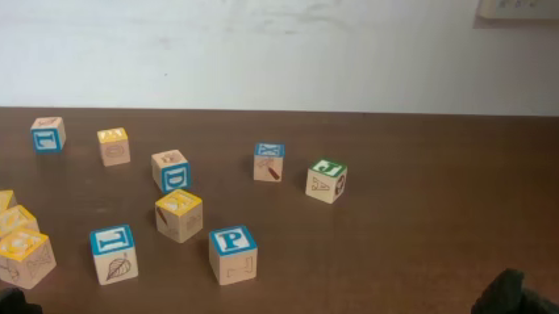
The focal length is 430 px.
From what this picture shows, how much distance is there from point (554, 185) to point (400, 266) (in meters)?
0.252

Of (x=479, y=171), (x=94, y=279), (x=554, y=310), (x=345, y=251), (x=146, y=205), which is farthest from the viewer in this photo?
(x=479, y=171)

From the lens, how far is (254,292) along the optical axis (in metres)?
0.324

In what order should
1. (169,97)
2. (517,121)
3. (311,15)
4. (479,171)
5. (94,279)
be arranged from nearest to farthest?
(94,279), (479,171), (311,15), (169,97), (517,121)

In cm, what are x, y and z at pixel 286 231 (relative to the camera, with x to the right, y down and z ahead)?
(0.5, 6.8, 39.1)

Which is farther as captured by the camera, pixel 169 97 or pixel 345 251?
pixel 169 97

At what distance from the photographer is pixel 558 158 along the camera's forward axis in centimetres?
56.1

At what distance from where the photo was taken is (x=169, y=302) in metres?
0.307

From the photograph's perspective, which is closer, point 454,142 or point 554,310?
point 554,310

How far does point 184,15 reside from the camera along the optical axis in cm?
55.6

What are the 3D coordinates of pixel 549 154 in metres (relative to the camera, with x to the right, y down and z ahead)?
(0.337, -0.003, 0.566)

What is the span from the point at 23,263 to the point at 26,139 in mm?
270

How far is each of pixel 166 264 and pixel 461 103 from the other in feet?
1.677

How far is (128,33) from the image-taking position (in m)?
0.559

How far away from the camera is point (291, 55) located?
0.600 meters

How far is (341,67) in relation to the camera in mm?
616

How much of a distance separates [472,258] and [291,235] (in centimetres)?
15.5

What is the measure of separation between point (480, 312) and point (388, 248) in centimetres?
29.2

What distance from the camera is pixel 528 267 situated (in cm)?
37.6

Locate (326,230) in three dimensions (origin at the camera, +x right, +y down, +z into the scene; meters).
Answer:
(0.042, 0.067, 0.396)

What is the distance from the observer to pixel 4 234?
31.5cm

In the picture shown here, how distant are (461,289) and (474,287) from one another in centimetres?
1.3

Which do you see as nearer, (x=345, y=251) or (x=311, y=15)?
(x=345, y=251)
